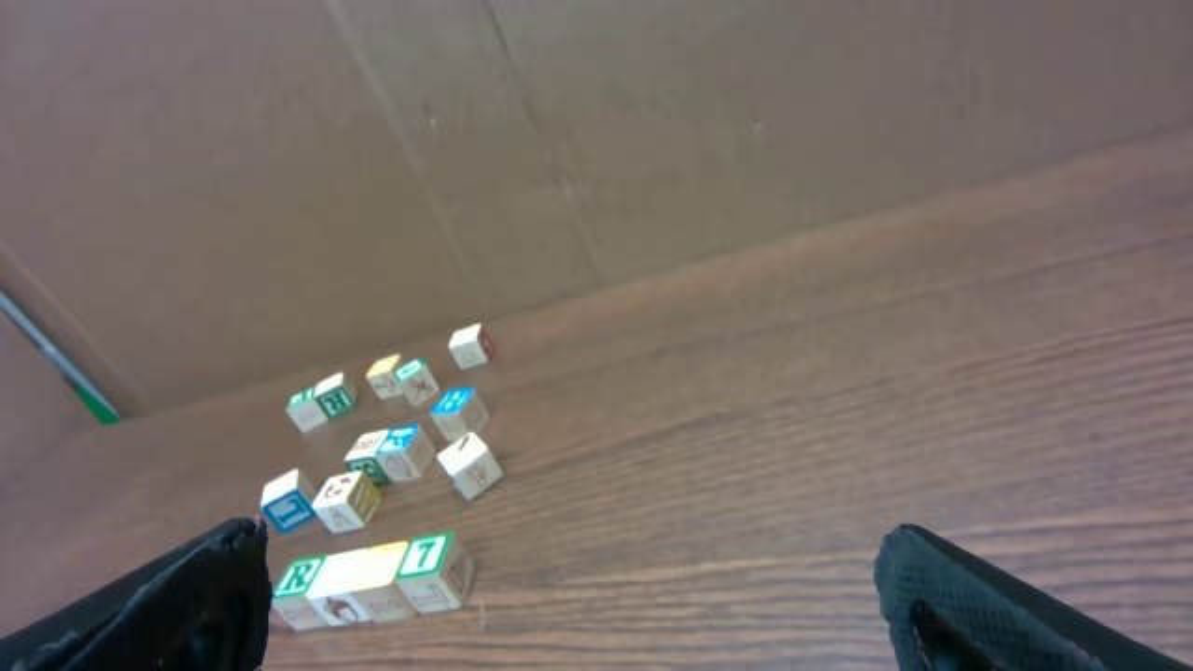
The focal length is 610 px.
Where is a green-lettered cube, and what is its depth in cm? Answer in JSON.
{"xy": [437, 569], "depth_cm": 32.7}
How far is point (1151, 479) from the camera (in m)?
0.255
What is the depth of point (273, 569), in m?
0.433
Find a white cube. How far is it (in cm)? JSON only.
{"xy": [466, 459], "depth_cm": 40.9}
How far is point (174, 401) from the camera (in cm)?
91.1
